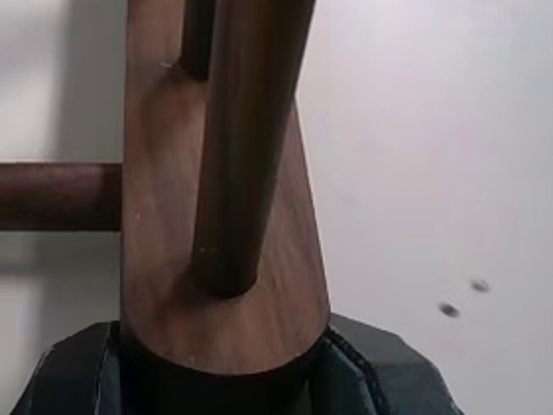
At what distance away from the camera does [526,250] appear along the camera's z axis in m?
0.12

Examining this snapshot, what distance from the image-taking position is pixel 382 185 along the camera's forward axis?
0.13 metres

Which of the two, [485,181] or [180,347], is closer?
[180,347]

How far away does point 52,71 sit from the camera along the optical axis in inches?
5.45

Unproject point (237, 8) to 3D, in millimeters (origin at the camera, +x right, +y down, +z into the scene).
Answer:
(-3, -16, 64)

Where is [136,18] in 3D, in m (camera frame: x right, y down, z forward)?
(-0.021, -0.028, 0.119)

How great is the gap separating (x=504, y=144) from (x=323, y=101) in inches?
1.19

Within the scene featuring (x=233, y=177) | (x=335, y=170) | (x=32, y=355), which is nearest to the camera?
(x=233, y=177)

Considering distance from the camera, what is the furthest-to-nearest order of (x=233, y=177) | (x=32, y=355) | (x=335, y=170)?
1. (x=335, y=170)
2. (x=32, y=355)
3. (x=233, y=177)

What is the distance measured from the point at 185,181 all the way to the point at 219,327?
0.02m

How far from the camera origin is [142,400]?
92 millimetres

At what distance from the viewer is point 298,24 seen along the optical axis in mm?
65

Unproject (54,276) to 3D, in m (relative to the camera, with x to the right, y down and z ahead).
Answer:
(-0.032, 0.010, 0.110)

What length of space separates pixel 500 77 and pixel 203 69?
63mm

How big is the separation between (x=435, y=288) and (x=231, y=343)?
43 mm

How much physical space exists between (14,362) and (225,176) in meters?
0.04

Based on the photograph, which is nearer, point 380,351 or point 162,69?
point 380,351

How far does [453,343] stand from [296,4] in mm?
62

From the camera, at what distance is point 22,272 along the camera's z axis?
4.32 inches

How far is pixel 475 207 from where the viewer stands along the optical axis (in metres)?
0.13

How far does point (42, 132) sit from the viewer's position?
12.8cm

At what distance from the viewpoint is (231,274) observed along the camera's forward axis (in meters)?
0.08

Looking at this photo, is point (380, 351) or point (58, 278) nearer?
point (380, 351)
